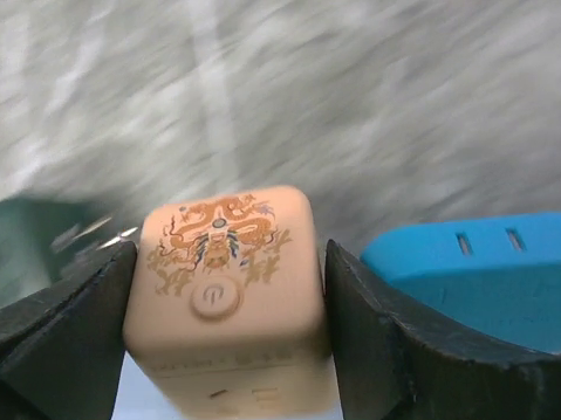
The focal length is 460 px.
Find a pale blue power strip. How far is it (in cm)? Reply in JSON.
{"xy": [522, 279], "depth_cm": 12.8}
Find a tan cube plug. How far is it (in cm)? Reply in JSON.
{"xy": [226, 323], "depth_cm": 11.5}
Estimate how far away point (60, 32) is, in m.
0.235
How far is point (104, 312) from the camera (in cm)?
11.6
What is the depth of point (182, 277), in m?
0.125
